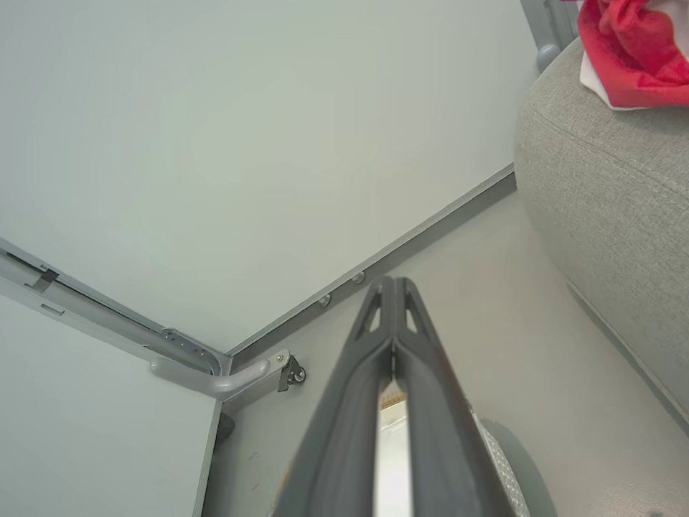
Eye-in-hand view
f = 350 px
(1) For this image, determine the depth of the spot at (639, 401).
Solution: It's 38.2 centimeters away.
(2) Tell me if the spot at (58, 339) is nearer to the camera than 100 centimeters. Reply YES or NO.
Solution: YES
(3) Which one is farther, camera-wise: the spot at (151, 58) or the spot at (53, 163)?
Solution: The spot at (53, 163) sits farther back.
(4) So is the spot at (118, 424) further from the camera than 100 centimeters, would you say? Reply YES or NO.
Solution: NO
(5) Let me know the depth of the spot at (642, 103).
Solution: Its depth is about 19.0 centimeters.
(6) What's the range from the camera to the spot at (644, 169)?
Solution: 20.1 centimeters.
